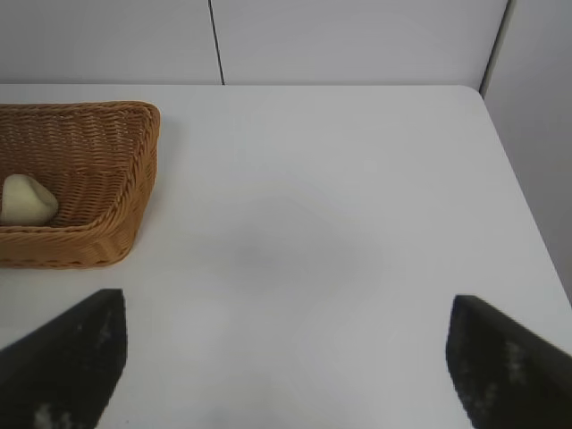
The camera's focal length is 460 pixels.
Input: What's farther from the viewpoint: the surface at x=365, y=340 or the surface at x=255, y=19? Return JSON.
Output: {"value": "surface at x=255, y=19"}
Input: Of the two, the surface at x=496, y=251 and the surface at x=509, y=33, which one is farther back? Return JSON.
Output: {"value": "surface at x=509, y=33"}
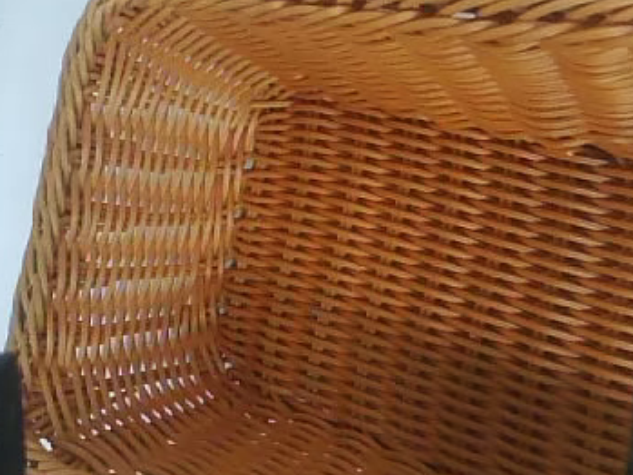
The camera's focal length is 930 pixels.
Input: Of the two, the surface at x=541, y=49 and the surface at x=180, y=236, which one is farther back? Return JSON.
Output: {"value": "surface at x=180, y=236"}
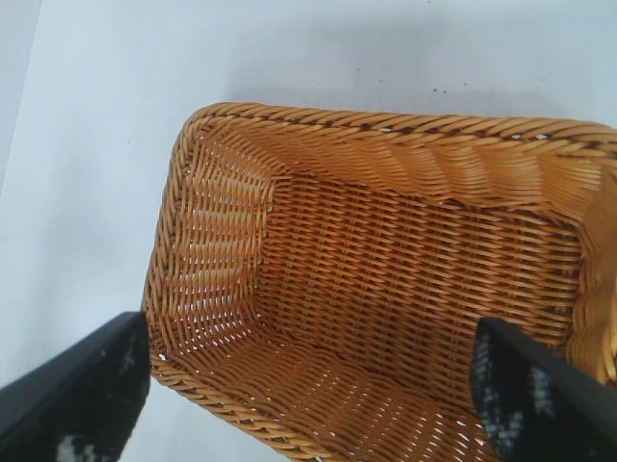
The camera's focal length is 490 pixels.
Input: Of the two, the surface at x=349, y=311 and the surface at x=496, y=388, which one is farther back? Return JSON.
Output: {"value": "surface at x=349, y=311"}
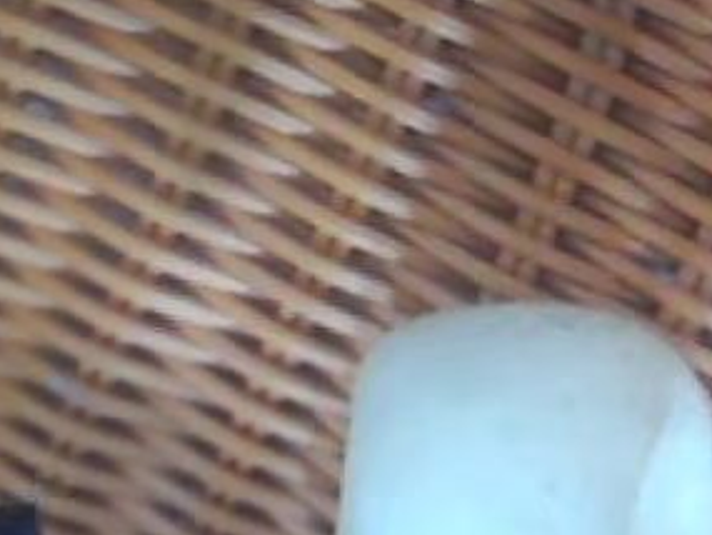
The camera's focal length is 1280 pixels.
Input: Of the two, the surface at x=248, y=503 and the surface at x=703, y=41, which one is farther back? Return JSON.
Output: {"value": "surface at x=248, y=503"}
